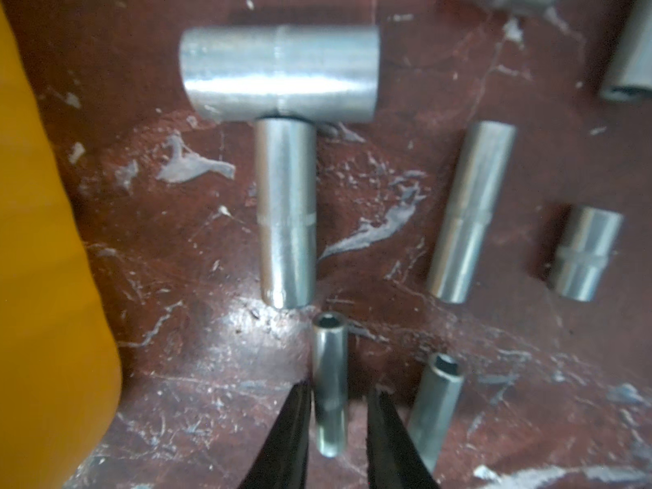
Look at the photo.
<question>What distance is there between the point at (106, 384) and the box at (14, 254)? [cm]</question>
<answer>5.0 cm</answer>
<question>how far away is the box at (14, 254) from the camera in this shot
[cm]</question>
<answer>7.8 cm</answer>
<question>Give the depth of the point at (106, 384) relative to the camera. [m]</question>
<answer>0.101 m</answer>
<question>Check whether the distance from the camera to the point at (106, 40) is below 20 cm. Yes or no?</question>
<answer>Yes</answer>
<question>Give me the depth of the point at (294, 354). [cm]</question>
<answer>10.3 cm</answer>
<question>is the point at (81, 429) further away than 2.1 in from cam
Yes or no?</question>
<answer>Yes</answer>
